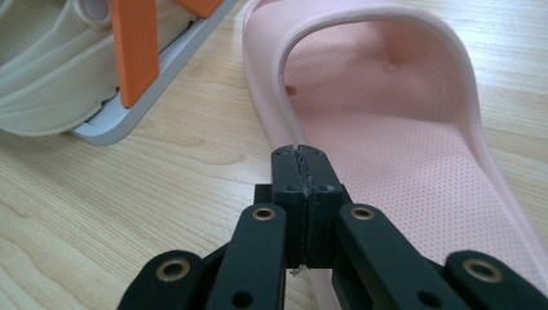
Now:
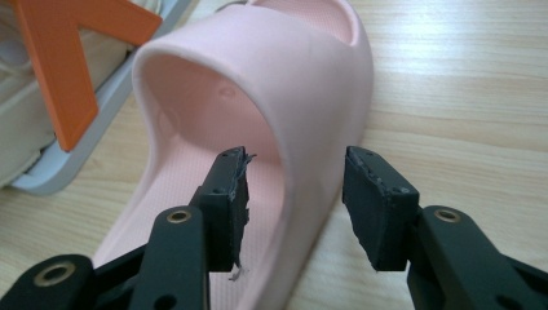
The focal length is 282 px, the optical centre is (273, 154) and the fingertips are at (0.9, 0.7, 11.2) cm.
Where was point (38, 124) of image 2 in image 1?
[104, 78]
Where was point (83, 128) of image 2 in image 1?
[144, 88]
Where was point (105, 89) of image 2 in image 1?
[166, 55]
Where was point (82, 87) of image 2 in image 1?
[149, 48]
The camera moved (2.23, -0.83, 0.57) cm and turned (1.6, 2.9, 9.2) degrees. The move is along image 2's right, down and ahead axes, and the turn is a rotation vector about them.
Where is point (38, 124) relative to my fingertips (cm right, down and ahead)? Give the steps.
Match in image 1: (104, 78)
Lens distortion: small
Without the rotation = (104, 78) rotated by (-1.6, -2.9, -9.2) degrees = (75, 114)
Parallax in x = 75 − 38 = 37 px
Pixels from centre = 75 − 273 = -198 px
Depth = (focal length × move right − pixels from centre × move ahead) ÷ parallax = (282 × 2.23 − (-198) × 0.57) ÷ 37 = (628.86 − (-112.86)) ÷ 37 = 741.72 ÷ 37 = 20.0 cm
Right of the camera ≈ -16.9 cm
Down from the camera ≈ -2.2 cm
Offset = (right, down, depth) − fingertips = (-16.9, -2.2, 20.0) − (0.9, 0.7, 11.2) = (-17.8, -2.9, 8.8) cm
Between the fingers? no
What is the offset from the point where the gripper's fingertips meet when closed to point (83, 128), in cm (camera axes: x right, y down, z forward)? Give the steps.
Match in image 1: (144, 88)
Lens distortion: small
Without the rotation = (144, 88) rotated by (-1.6, -2.9, -9.2) degrees = (119, 118)
Parallax in x = 119 − 83 = 36 px
Pixels from centre = 119 − 273 = -154 px
Depth = (focal length × move right − pixels from centre × move ahead) ÷ parallax = (282 × 2.23 − (-154) × 0.57) ÷ 36 = (628.86 − (-87.78)) ÷ 36 = 716.64 ÷ 36 = 19.9 cm
Right of the camera ≈ -13.6 cm
Down from the camera ≈ -1.9 cm
Offset = (right, down, depth) − fingertips = (-13.6, -1.9, 19.9) − (0.9, 0.7, 11.2) = (-14.5, -2.6, 8.7) cm
Between the fingers? no
